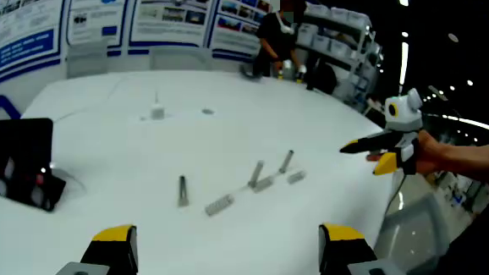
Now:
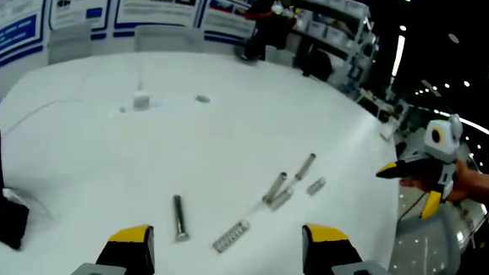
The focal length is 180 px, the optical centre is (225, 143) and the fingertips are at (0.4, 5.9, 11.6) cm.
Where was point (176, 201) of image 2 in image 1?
[181, 179]
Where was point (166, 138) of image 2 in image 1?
[177, 139]
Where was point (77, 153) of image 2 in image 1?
[105, 148]
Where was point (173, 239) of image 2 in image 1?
[177, 204]
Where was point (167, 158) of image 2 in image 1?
[177, 153]
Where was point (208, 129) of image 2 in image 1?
[211, 134]
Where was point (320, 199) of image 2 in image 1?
[299, 187]
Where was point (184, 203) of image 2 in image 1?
[187, 181]
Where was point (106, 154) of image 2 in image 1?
[128, 149]
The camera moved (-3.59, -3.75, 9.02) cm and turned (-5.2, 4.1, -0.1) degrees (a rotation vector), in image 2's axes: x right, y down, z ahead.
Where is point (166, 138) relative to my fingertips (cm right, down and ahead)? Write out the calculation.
Match in image 1: (177, 139)
Lens distortion: small
Corrected for the turn = (177, 139) rotated by (5.2, -4.1, 0.1) degrees = (163, 122)
Parallax in y = 122 - 138 = -16 px
Pixels from centre = 122 - 143 = -21 px
Depth = (focal length * move down - pixels from centre * move ahead) / parallax = (180 * (-3.75) - (-21) * 9.02) / (-16) = (-675 - (-189.42)) / (-16) = -485.58 / (-16) = 30.3 cm
Right of the camera ≈ -10.4 cm
Down from the camera ≈ -1.0 cm
Offset = (right, down, depth) - fingertips = (-10.4, -1.0, 30.3) - (0.4, 5.9, 11.6) = (-10.8, -6.9, 18.7) cm
Would closing now pinch that exact spot? no
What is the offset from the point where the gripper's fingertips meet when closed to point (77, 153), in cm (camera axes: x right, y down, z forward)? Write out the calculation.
Match in image 1: (105, 148)
Lens distortion: too large to triangulate
Estimated depth ≈ 21.9 cm
Right of the camera ≈ -24.1 cm
Down from the camera ≈ 1.6 cm
Offset = (right, down, depth) - fingertips = (-24.1, 1.6, 21.9) - (0.4, 5.9, 11.6) = (-24.5, -4.3, 10.3) cm
Would closing now pinch that exact spot? no
